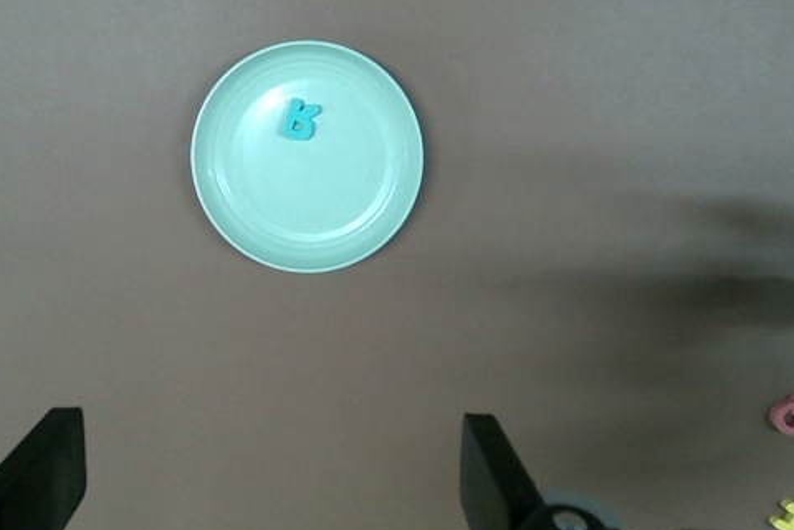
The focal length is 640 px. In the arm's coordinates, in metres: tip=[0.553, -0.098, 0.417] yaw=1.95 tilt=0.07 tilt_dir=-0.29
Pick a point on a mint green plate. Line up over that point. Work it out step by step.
Mint green plate: at (250, 222)
Where the gripper would land: (324, 205)
Error right in the image ≈ -0.066 m
Error up in the image ≈ -0.015 m
Image right, in the arm's axes = (cos(yaw), sin(yaw)) = (cos(1.95), sin(1.95)) = (-0.370, 0.929)
Image up, in the arm's axes = (-sin(yaw), cos(yaw)) = (-0.929, -0.370)
Move = error right × image right + error up × image up = -0.066 × (-0.370, 0.929) + (-0.015) × (-0.929, -0.370) = (0.038, -0.056) m
Goal = tip + move = (0.553, -0.098) + (0.038, -0.056) = (0.591, -0.154) m
Length of the move = √(0.038² + (-0.056)²) = 0.068 m
Lined up before moving (within 0.02 m)? 0.068 ≥ 0.02, so no
